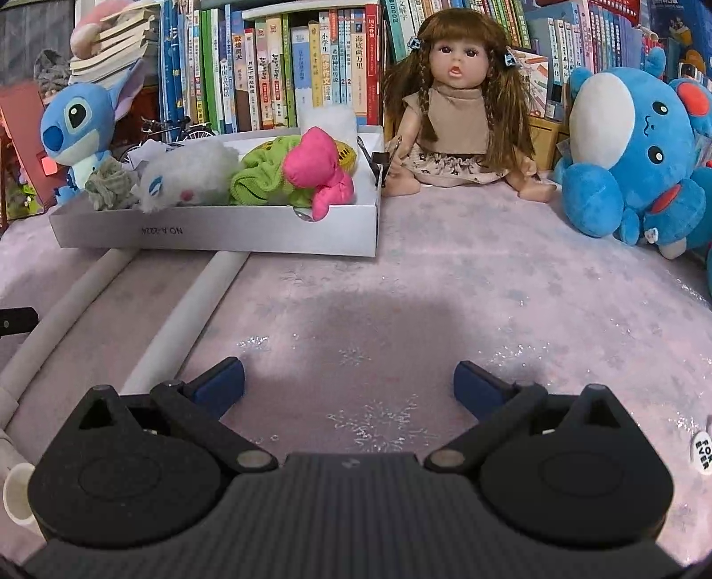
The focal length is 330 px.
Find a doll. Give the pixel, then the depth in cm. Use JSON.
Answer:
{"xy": [454, 116], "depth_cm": 32.7}

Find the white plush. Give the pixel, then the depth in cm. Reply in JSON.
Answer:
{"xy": [187, 178], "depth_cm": 17.8}

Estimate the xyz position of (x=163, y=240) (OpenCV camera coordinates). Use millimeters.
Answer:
(-134, -31, 207)

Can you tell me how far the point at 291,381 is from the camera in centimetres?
15.2

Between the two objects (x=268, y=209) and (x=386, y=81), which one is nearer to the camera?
(x=268, y=209)

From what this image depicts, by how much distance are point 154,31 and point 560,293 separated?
0.635 m

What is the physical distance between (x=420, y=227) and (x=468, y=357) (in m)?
0.138

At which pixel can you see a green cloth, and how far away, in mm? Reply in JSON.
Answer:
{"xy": [263, 178], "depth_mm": 203}

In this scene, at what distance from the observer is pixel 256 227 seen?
196 mm

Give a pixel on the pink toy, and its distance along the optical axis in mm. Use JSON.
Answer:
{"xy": [318, 172], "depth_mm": 195}

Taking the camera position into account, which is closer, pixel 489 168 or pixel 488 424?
pixel 488 424

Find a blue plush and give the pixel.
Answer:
(632, 152)

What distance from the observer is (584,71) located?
307 mm

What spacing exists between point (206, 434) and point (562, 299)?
0.227 metres

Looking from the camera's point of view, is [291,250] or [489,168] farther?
[489,168]

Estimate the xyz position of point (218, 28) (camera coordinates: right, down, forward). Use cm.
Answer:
(-20.5, -39.0, 36.4)

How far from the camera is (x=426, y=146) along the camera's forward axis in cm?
34.4

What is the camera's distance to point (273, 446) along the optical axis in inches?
4.93

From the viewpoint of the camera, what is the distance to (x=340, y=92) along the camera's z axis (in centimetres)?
43.5

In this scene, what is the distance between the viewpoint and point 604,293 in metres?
0.203

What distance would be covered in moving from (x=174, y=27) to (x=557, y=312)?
1.941 ft

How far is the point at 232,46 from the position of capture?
0.385 m
